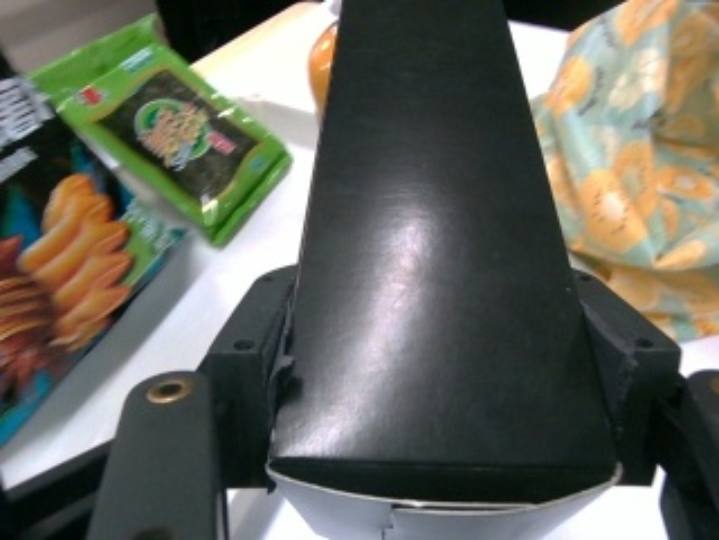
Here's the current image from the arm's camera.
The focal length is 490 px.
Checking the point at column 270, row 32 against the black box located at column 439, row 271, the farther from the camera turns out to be the point at column 270, row 32.
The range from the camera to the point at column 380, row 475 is 7.1 centimeters.
